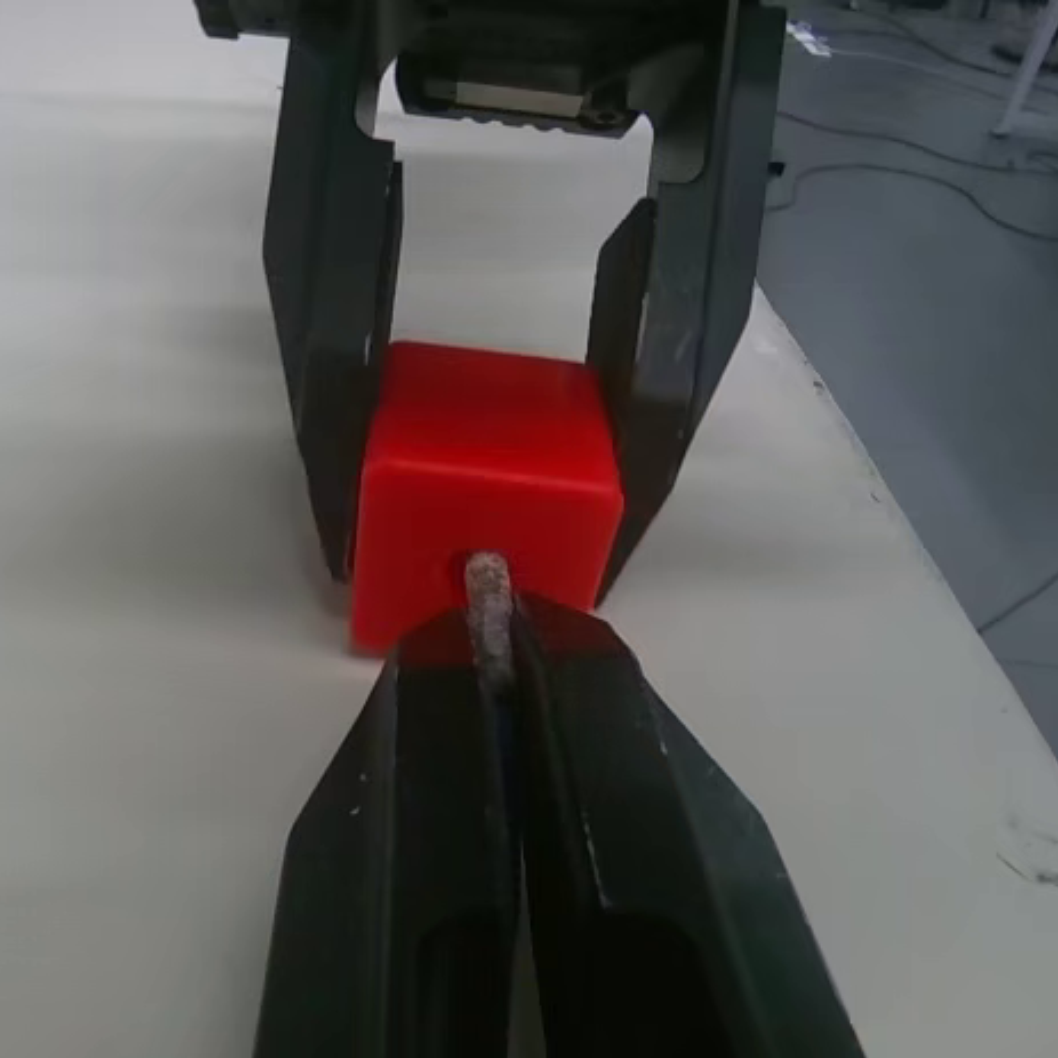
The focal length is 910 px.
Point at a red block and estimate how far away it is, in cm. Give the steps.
Pixel: (485, 483)
Edges: (361, 495), (620, 520)
Size in the image = √((620 - 361)² + (520 - 495)²) = 260 px
Real size ≈ 3.1 cm
Depth = focal length × real size / size in the image = 910 × 3.1 / 260 = 10.8 cm
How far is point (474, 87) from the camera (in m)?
0.138
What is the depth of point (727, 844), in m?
0.063
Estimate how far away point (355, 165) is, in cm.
10.8
